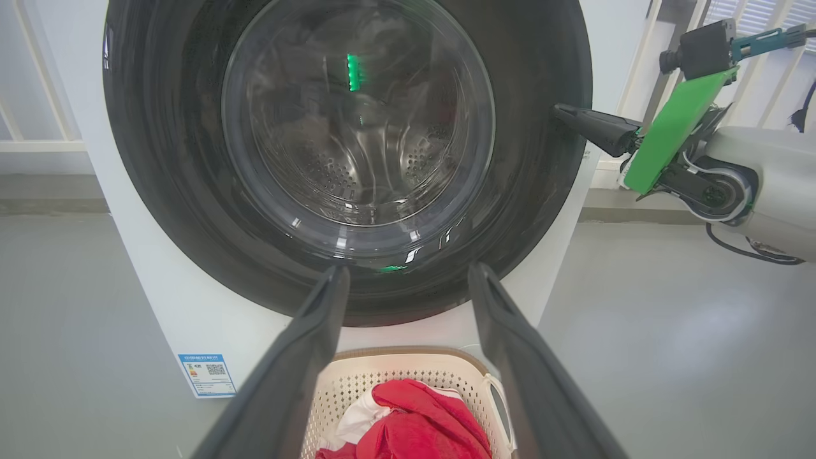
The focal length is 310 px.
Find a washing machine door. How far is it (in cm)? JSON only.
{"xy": [535, 160], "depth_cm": 35.3}
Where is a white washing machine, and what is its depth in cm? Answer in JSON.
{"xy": [191, 308], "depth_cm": 44.0}
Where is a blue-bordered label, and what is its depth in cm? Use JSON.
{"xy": [206, 373], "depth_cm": 51.2}
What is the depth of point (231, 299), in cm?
43.9
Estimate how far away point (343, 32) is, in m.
0.313
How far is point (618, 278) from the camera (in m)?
1.012
